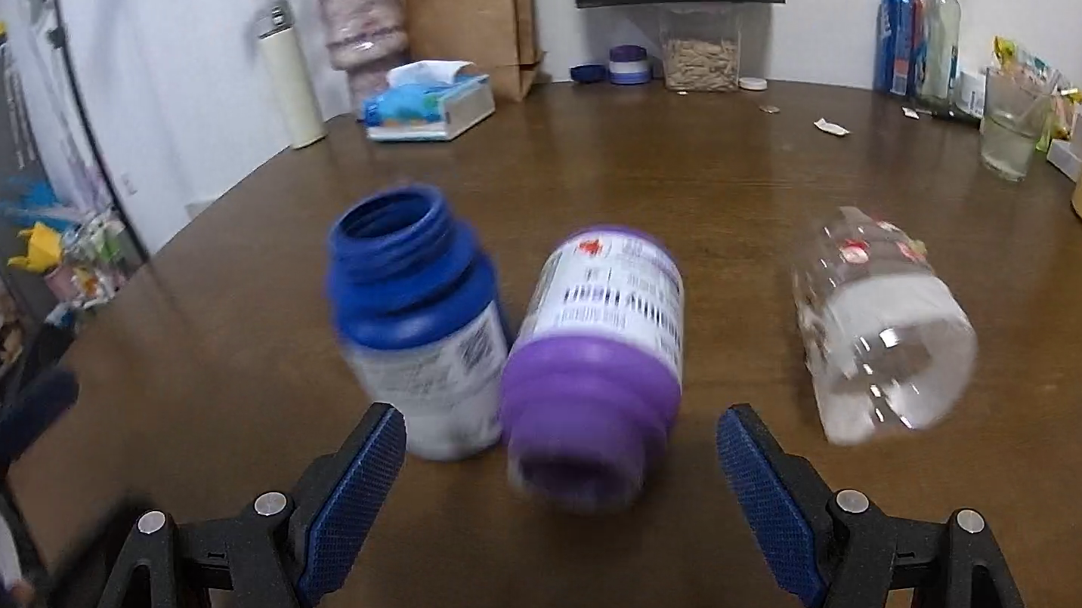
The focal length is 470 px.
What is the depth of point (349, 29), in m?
0.543
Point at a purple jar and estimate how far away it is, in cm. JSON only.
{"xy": [599, 362], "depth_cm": 13.7}
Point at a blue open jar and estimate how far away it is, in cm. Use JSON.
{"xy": [418, 325], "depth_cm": 14.0}
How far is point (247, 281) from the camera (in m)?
0.320
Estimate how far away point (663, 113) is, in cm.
48.0
